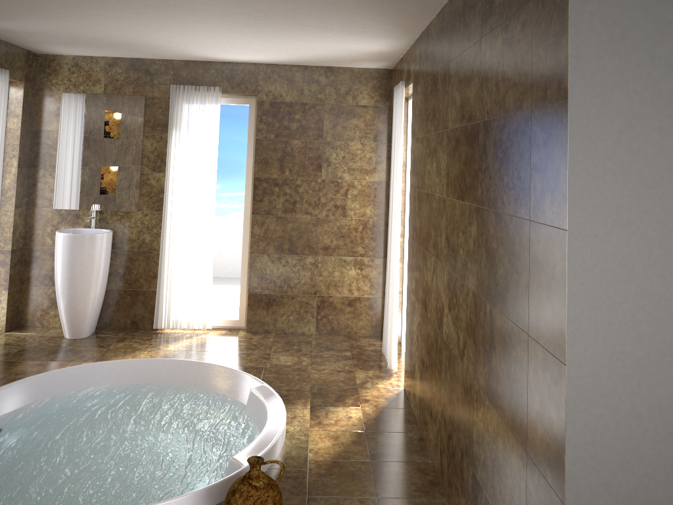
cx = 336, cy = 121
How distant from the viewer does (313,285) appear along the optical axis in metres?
5.26

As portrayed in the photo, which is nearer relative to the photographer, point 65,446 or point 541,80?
point 541,80

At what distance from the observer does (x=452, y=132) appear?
2901mm

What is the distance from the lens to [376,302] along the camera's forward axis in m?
5.27

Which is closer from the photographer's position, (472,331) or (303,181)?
(472,331)

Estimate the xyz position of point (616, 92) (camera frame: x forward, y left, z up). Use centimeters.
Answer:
(157, -77, 8)

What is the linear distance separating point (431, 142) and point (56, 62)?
12.4ft

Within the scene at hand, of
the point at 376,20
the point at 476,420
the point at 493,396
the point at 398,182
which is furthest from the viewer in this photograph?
the point at 398,182

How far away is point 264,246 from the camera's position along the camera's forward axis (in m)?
5.27

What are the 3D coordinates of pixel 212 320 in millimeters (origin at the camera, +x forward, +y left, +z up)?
(5309, 1158, -1857)

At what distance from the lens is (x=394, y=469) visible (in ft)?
9.73

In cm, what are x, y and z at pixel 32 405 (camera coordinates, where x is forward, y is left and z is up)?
(336, 180, -168)

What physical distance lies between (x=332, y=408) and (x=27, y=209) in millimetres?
3377

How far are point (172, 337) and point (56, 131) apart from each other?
2.17 m

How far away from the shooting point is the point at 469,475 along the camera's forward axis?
2359mm

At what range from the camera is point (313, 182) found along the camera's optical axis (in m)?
5.33

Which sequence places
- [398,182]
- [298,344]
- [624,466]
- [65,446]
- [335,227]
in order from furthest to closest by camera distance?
[335,227], [298,344], [398,182], [65,446], [624,466]

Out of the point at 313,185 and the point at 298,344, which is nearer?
the point at 298,344

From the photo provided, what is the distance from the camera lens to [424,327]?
3420 millimetres

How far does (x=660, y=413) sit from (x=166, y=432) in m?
2.58

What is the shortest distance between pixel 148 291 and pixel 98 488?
108 inches

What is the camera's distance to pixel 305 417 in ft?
10.7

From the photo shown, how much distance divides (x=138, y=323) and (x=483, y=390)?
388 centimetres
